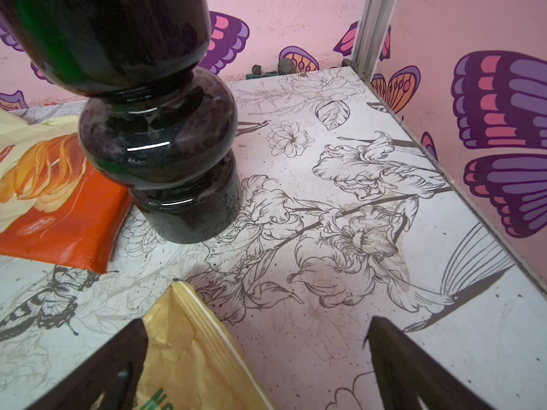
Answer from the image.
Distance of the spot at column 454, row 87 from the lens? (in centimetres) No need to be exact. about 28 cm
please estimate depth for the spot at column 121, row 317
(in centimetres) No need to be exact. about 16 cm
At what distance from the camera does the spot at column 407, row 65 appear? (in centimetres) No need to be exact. about 34 cm
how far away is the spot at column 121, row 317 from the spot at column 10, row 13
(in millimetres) about 168 mm
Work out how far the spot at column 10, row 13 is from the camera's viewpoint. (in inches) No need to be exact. about 3 in
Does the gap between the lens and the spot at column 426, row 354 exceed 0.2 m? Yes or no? no
